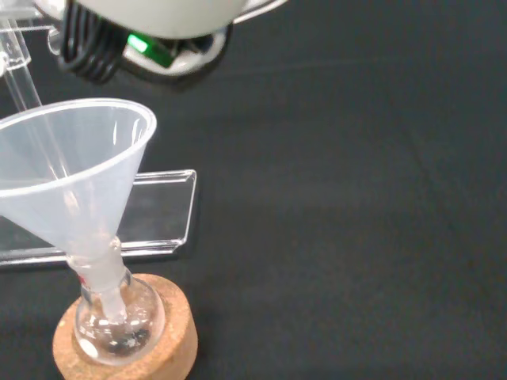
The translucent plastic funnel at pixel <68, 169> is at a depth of 25 cm.
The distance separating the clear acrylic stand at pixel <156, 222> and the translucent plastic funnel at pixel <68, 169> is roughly 15 cm.
